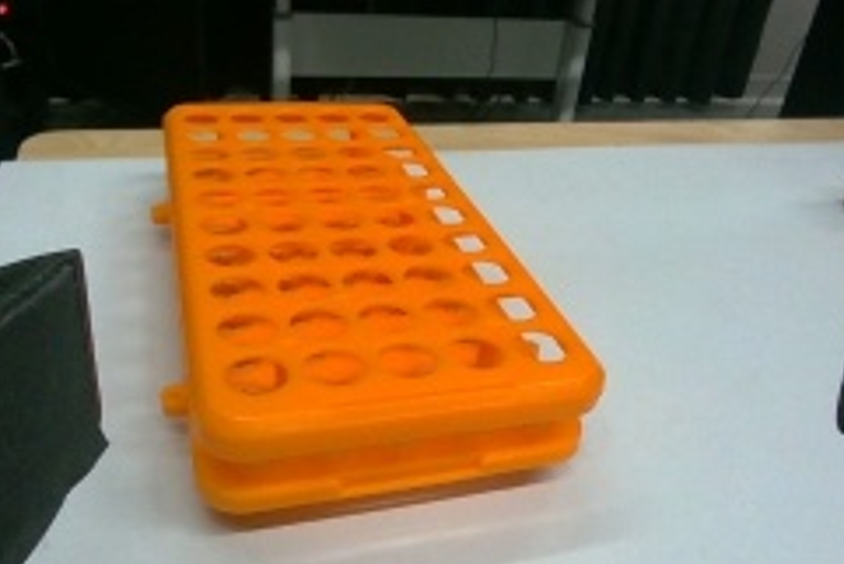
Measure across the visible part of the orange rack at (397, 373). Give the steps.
Real size: about 12.3 cm
Edge pixels: (183, 311), (544, 297)
Apparent size = sqrt((544 - 183)^2 + (311 - 297)^2) = 361 px
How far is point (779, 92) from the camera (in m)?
2.774
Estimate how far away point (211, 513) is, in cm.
23.2
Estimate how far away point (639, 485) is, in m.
0.260
